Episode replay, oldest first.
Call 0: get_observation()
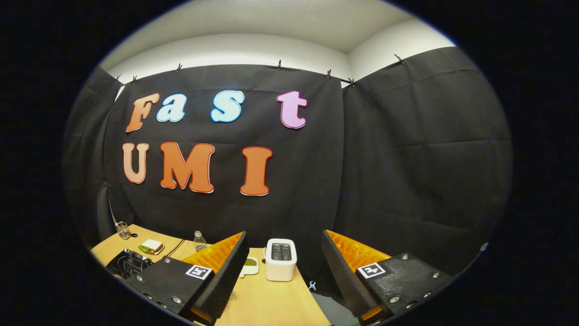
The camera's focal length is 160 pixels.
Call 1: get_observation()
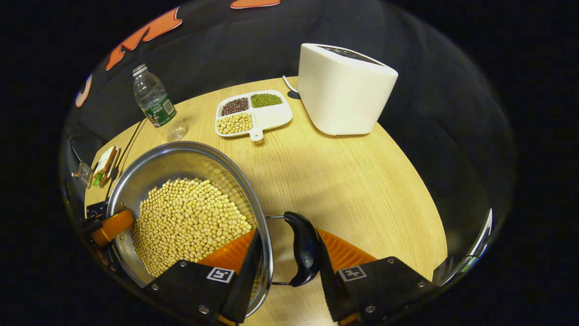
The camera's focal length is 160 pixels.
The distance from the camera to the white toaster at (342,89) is 17.5cm.
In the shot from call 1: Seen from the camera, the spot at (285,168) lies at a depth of 22.4cm.
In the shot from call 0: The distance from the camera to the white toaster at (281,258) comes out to 46.3cm.
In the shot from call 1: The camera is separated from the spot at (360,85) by 16.4cm.
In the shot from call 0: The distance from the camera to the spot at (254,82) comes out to 83.5cm.
